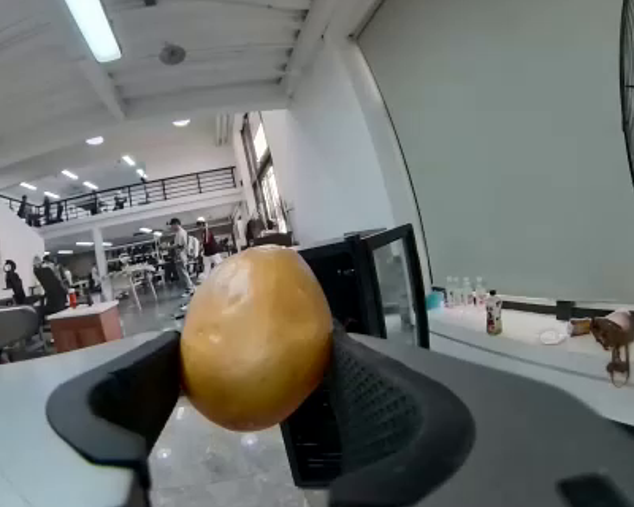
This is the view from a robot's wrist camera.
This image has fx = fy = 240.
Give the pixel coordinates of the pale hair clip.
not visible

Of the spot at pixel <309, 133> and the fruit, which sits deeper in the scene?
the spot at pixel <309, 133>

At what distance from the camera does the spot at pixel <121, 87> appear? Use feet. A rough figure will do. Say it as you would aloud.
five feet

